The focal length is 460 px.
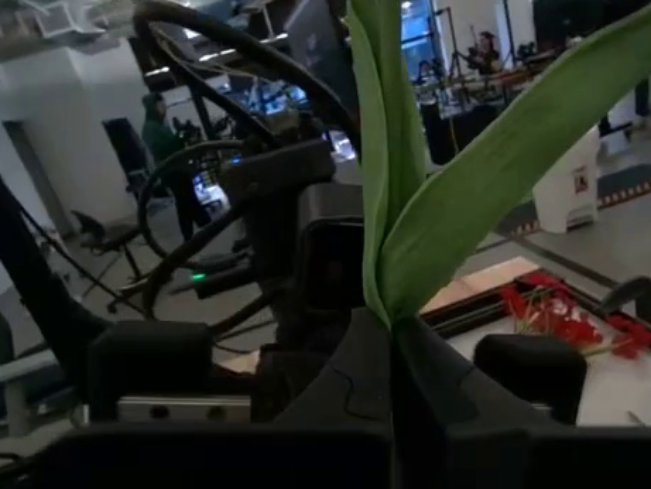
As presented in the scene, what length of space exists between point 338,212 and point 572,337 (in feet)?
1.823

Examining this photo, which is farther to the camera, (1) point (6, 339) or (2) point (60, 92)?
(2) point (60, 92)

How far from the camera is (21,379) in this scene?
1.537m

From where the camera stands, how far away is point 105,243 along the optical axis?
3659mm

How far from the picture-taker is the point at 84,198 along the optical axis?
5.138 m

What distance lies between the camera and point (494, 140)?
9.4 cm

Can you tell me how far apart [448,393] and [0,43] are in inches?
230.89

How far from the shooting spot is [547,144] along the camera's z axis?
0.094 metres

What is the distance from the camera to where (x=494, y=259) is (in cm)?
280.4

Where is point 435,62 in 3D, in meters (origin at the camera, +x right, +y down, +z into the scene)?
(1.217, -1.999, 5.011)

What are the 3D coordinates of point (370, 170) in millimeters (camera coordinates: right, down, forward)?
(10, -17, 104)

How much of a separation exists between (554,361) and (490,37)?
5.498 metres

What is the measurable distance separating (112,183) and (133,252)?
166.4 centimetres

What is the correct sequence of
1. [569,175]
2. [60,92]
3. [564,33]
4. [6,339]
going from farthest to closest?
[60,92]
[564,33]
[569,175]
[6,339]

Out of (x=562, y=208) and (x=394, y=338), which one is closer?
(x=394, y=338)

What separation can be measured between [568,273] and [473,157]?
2644 millimetres

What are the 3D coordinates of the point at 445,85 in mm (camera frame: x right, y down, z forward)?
(1307, -1725, 4936)

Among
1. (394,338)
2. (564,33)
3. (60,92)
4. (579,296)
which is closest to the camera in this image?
(394,338)

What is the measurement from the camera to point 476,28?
4.894m

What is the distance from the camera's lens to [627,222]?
2.721 m

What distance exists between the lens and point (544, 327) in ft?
2.099

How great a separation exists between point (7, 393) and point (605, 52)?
6.222 feet

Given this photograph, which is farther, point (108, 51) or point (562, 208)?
point (108, 51)
